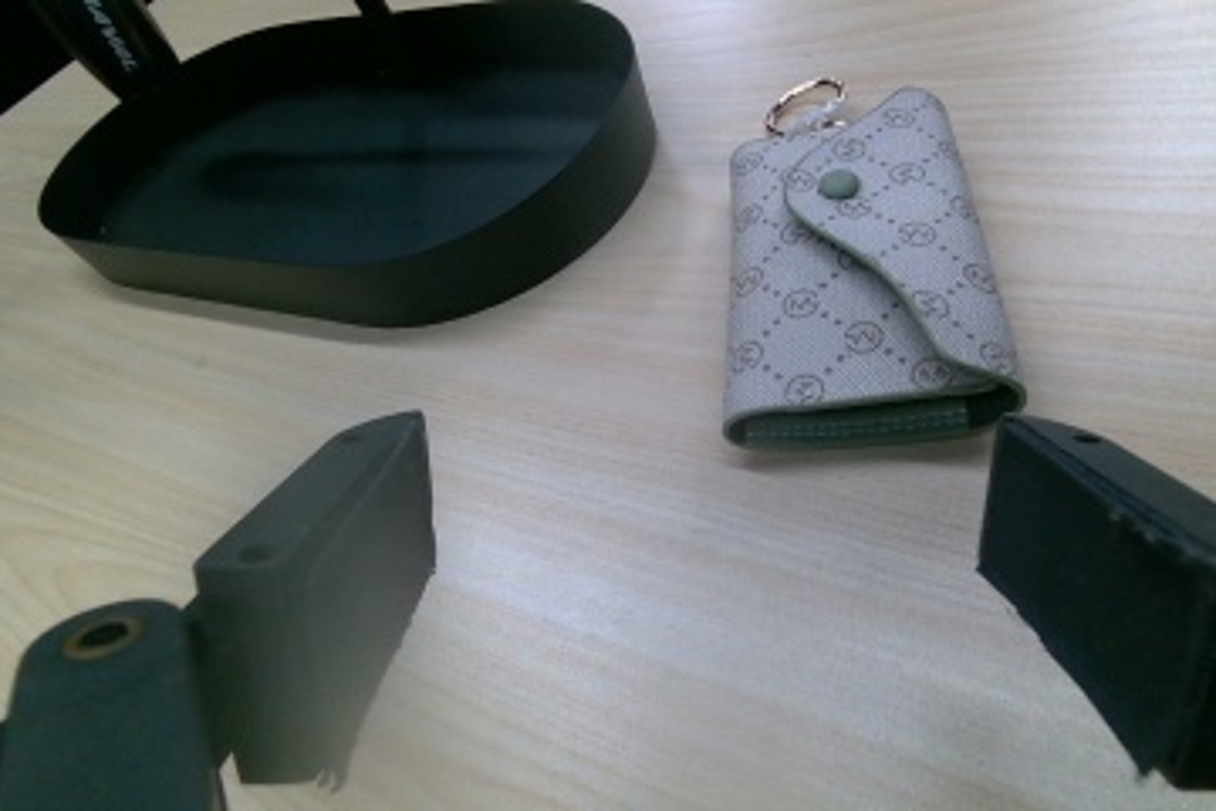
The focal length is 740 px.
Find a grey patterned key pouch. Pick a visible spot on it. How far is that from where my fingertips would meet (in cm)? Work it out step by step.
Where the fingertips would meet: at (698, 447), depth ≈ 11.2 cm
Grey patterned key pouch: at (856, 268), depth ≈ 17.7 cm
Ahead = object depth − fingertip depth = 17.7 − 11.2 = 6.5 cm
Right of the fingertips ≈ 4.3 cm
Down from the fingertips ≈ -3.9 cm
Total distance = √(ahead² + right² + down²) = √(6.5² + 4.3² + (-3.9)²) = 8.7 cm
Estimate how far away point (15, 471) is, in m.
0.26
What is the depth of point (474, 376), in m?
0.22
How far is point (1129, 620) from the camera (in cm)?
7.2
